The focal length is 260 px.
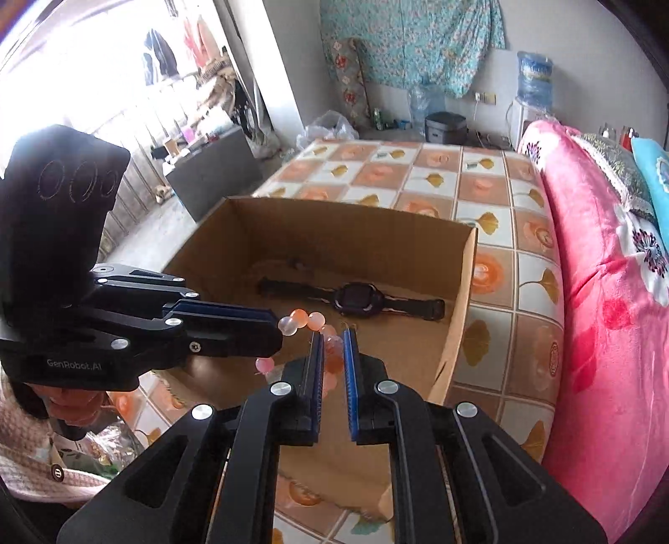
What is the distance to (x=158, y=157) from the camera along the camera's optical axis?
1.49 m

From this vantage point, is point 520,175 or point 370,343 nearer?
point 370,343

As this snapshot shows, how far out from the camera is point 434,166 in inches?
18.05

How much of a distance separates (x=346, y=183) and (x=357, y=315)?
0.29 metres

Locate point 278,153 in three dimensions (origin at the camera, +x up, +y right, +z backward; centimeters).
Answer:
(95.6, -41.6, -181.2)

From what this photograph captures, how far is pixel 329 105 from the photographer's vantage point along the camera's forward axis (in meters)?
1.71

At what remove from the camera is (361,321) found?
0.936 feet

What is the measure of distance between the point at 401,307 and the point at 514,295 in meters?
0.14

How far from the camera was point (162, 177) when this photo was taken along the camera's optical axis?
78.87 inches

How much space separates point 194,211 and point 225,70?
1.18 meters

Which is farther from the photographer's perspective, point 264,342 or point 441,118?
point 441,118

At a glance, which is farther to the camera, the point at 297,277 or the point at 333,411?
the point at 297,277

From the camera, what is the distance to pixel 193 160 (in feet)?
4.06

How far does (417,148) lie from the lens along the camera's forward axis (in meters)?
0.52

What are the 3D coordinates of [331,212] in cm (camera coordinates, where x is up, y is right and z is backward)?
(6.6, 0.0, -26.2)

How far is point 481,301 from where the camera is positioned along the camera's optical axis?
0.857ft

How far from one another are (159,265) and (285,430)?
5.338 ft

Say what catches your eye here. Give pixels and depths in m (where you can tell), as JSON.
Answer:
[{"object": "open cardboard box", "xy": [347, 218], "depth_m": 0.258}, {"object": "water dispenser", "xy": [533, 92]}, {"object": "dark cabinet", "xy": [213, 172], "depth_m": 1.361}, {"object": "checked leaf-print sheet", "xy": [489, 193], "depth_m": 0.368}]
